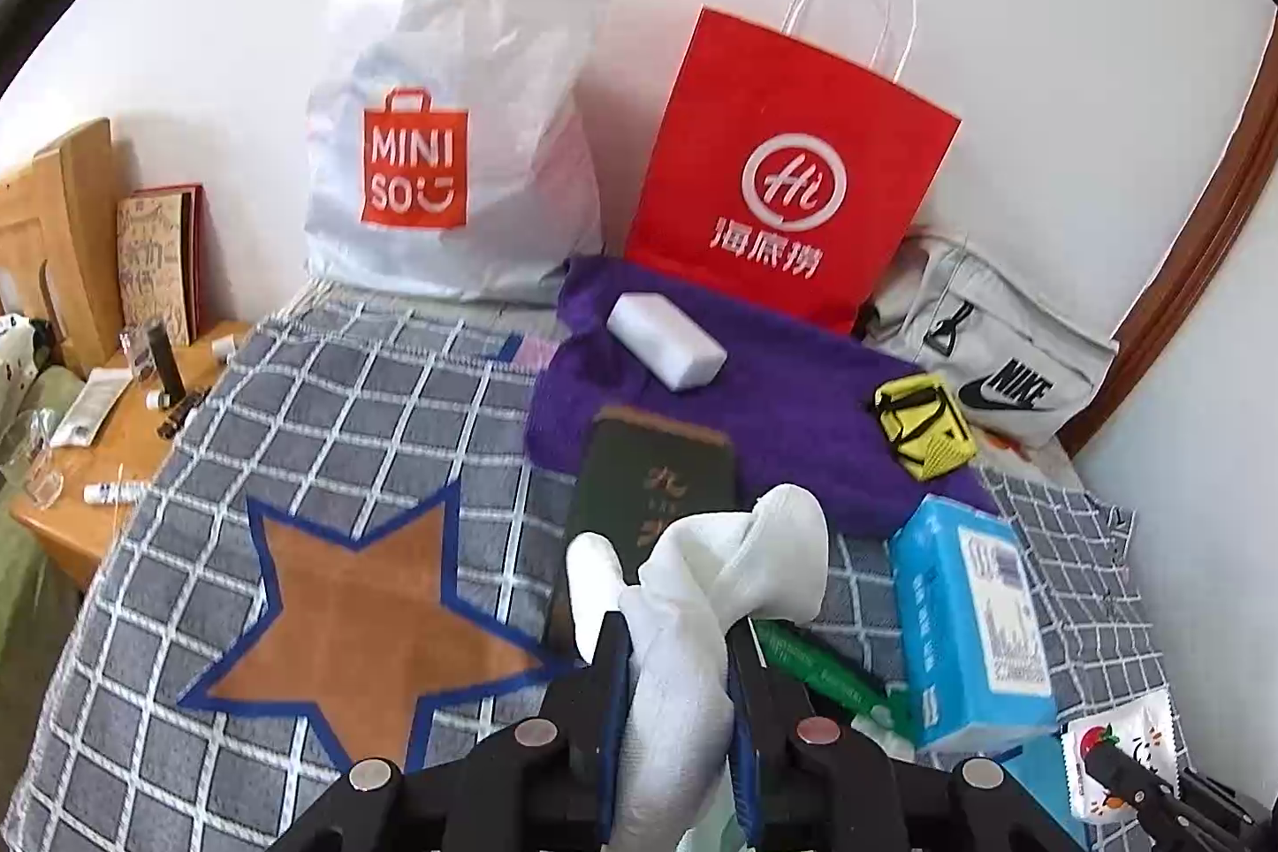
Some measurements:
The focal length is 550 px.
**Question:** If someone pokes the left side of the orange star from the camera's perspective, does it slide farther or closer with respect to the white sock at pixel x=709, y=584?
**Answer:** closer

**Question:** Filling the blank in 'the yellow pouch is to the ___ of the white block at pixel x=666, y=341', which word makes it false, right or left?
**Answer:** left

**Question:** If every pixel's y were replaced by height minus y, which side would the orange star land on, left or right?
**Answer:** left

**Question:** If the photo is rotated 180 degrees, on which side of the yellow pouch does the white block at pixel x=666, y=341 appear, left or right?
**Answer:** right

